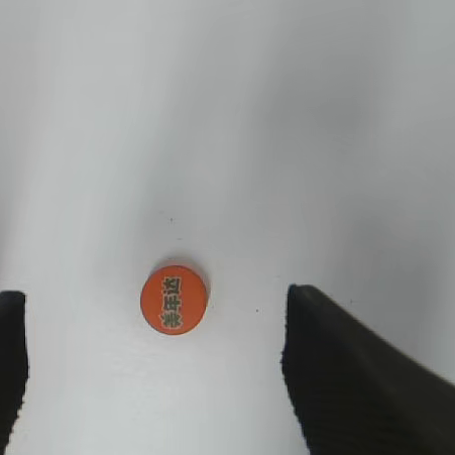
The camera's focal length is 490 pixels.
The Euclidean distance from the gripper fingertips to the orange cap at pixel (174, 295) is eight centimetres.
